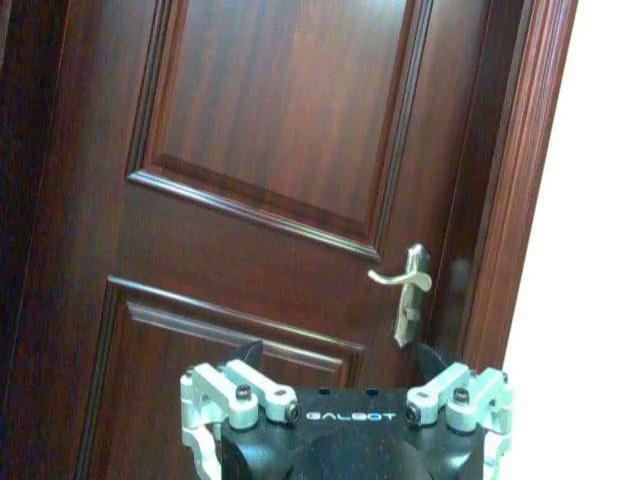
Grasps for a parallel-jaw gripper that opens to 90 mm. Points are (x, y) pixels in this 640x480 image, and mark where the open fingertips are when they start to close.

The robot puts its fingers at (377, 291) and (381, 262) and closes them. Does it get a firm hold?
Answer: Yes

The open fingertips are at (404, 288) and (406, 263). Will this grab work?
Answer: Yes

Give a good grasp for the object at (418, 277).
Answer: [[393, 289], [396, 264]]

